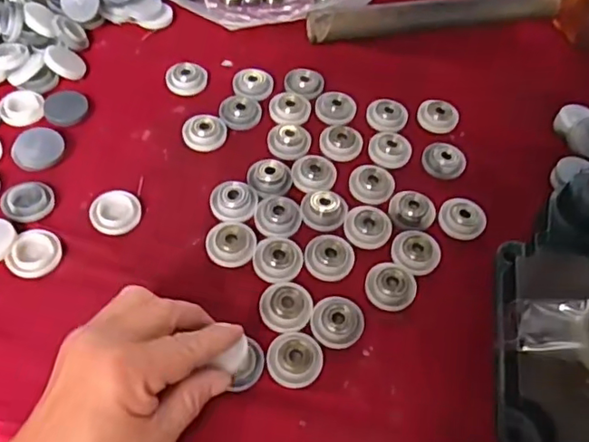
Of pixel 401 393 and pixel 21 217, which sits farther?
pixel 21 217

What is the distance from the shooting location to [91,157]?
1.403ft

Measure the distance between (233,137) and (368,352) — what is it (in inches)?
8.00

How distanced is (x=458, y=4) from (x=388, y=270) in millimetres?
293

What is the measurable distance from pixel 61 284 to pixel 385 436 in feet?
0.739

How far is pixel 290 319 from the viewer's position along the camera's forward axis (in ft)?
1.184

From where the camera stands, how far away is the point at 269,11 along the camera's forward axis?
21.91 inches

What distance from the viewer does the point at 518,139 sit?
1.558 feet

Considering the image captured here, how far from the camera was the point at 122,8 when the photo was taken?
1.677 feet

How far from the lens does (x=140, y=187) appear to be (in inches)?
16.46

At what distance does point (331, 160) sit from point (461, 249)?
11.8cm

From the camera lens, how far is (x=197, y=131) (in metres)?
0.445

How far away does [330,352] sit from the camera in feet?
1.167

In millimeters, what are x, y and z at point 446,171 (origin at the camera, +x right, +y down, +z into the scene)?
(119, -39, 443)

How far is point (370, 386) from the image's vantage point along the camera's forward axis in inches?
13.65

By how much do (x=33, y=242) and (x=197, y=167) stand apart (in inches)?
5.07

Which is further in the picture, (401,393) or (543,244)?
(543,244)

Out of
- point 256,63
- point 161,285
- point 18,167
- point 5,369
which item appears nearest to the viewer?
point 5,369

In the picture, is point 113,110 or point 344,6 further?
point 344,6

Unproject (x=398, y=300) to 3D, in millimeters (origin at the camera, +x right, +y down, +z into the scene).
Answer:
(69, 53, 377)

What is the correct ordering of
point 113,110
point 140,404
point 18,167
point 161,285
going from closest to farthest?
point 140,404 → point 161,285 → point 18,167 → point 113,110

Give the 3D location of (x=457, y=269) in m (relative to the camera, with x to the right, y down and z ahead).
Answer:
(0.114, 0.034, 0.397)
